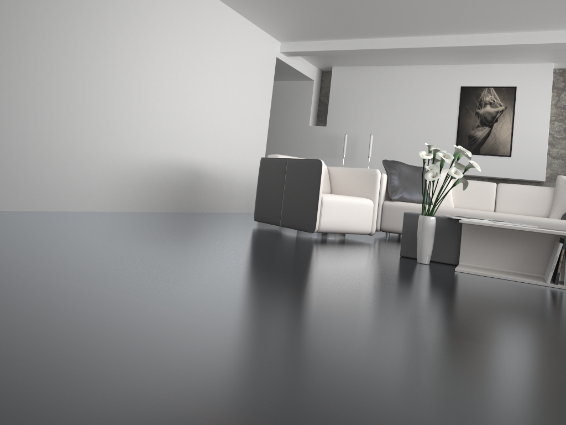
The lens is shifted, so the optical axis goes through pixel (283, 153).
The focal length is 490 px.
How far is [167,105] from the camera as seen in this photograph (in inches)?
199

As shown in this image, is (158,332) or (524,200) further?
(524,200)

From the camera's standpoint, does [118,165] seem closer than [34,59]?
No

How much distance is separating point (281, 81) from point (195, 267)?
6688 mm

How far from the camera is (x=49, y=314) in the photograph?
1258 millimetres

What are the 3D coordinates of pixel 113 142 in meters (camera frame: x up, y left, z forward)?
(0.11, 1.54, 4.44)

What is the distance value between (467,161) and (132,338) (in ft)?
21.8

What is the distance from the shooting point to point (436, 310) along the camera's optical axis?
1.83 metres

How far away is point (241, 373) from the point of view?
1.01 m

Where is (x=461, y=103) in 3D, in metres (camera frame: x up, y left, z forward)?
(0.74, -2.63, 7.17)

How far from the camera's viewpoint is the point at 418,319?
65.2 inches

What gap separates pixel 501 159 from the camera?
22.5 feet

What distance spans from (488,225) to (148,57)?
3425mm

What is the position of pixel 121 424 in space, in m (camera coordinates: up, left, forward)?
(-0.42, 0.25, 0.75)

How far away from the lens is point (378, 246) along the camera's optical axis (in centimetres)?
401

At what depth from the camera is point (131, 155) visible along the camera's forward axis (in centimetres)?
464

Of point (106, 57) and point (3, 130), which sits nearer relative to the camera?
point (3, 130)

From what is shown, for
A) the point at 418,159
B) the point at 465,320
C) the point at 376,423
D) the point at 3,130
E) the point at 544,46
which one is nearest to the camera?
the point at 376,423

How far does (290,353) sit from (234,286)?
2.31ft

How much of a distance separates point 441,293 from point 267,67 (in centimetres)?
511

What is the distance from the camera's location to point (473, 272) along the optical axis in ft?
9.65

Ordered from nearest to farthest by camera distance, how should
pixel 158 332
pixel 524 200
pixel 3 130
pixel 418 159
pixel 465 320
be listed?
pixel 158 332 → pixel 465 320 → pixel 3 130 → pixel 524 200 → pixel 418 159

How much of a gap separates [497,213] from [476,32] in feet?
7.87
